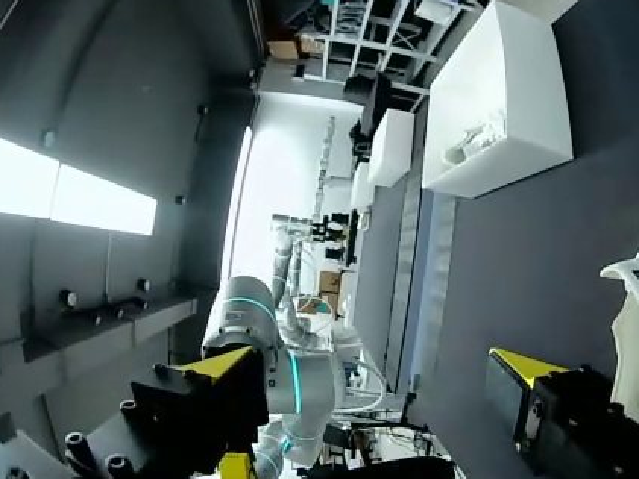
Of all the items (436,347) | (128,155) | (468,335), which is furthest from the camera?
(128,155)

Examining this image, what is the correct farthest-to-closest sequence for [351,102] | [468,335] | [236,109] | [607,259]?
[236,109] > [351,102] > [468,335] > [607,259]

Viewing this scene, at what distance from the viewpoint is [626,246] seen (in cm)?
26.1

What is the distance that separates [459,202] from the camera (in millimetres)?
834

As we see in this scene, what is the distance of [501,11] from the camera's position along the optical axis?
1.280 ft

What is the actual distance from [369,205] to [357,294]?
0.721 m

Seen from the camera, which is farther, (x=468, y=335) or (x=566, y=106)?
(x=468, y=335)

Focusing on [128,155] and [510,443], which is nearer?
[510,443]

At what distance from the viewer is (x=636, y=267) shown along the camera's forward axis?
0.145m

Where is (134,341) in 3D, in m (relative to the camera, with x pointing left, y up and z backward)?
(2.002, -1.053, -2.847)

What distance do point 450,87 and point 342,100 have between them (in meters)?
4.300

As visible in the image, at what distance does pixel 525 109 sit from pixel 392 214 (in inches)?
52.12

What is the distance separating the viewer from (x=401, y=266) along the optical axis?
1.376m

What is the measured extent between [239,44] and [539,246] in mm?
4820

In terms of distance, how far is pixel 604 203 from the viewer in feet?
1.000

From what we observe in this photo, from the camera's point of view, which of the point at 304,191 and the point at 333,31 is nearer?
the point at 333,31

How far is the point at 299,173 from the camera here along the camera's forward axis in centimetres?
472.9

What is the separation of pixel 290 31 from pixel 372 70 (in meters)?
1.402

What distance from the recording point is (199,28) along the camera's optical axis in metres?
3.456

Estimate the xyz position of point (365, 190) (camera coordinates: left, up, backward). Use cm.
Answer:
(-36.8, 40.4, -256.9)

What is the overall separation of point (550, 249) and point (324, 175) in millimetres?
3831

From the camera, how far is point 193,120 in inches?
173.93

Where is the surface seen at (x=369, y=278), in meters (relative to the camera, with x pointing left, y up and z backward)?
(-0.329, -0.257, -2.085)
